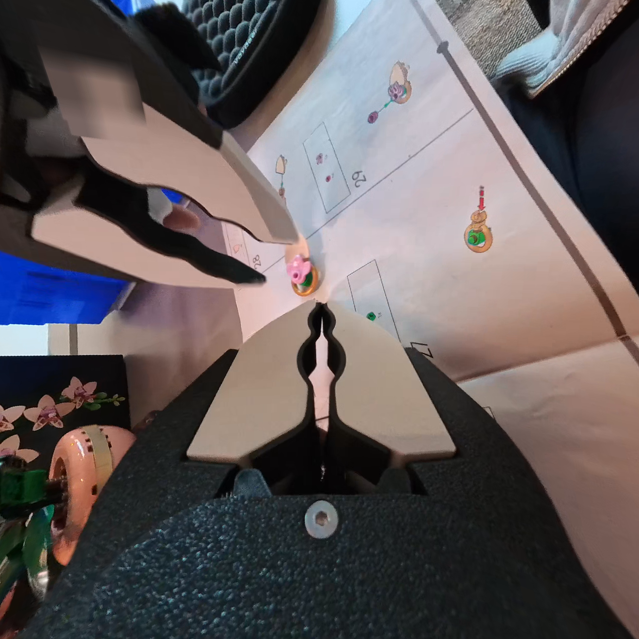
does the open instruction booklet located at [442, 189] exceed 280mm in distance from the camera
no
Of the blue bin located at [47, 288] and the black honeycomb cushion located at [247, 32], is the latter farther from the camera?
no
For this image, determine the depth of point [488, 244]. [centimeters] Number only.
10.8
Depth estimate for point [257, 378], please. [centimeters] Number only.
8.5
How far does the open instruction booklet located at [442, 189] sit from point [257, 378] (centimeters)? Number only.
10.8
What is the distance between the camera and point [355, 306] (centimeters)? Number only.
14.3
